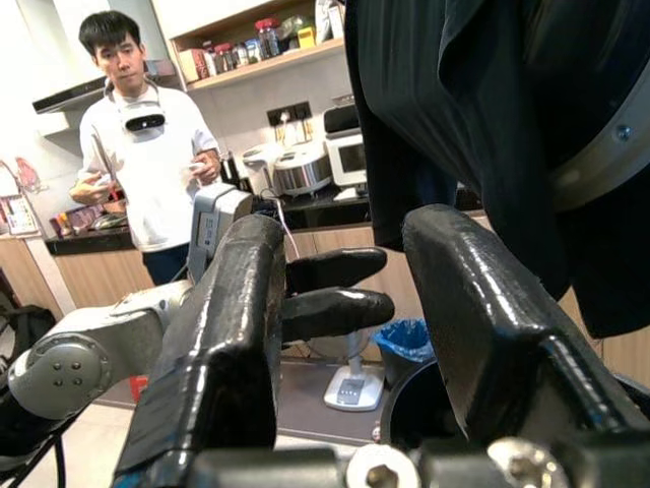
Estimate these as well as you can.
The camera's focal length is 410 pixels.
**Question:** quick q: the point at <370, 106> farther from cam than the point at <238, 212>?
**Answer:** yes

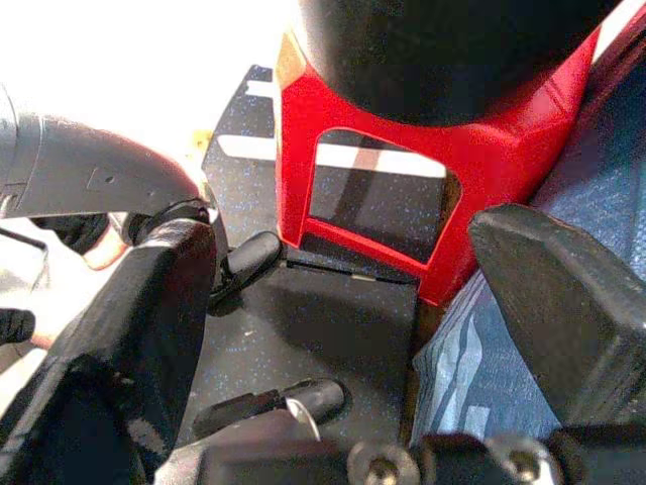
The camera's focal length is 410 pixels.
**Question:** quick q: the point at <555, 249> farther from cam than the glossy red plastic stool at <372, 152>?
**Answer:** no

